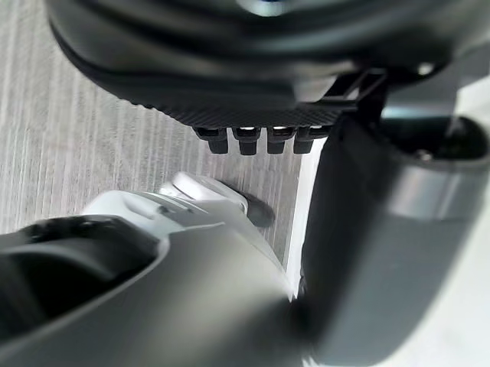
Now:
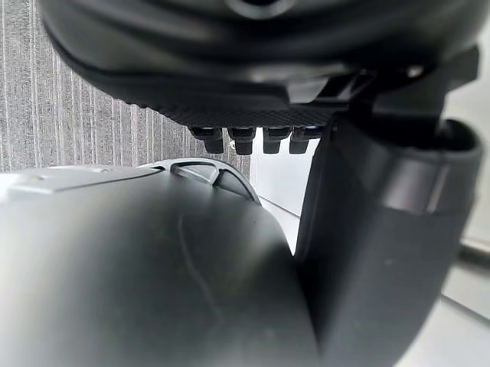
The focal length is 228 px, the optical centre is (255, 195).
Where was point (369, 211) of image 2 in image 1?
on the gripper
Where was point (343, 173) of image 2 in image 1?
on the gripper
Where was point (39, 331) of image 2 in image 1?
out of view
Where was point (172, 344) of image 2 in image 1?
out of view
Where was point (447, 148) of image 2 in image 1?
on the gripper
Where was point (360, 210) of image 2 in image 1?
on the gripper
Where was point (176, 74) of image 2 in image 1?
on the gripper
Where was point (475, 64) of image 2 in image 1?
on the gripper
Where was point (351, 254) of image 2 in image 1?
on the gripper
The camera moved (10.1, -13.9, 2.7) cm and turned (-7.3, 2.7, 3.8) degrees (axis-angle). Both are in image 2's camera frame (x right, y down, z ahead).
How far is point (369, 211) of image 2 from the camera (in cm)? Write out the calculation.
In image 1: it moves with the camera, so can't triangulate
Depth by eye ≈ 4.3 cm
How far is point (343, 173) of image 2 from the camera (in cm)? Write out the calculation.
In image 1: it moves with the camera, so can't triangulate
Depth by eye ≈ 4.9 cm
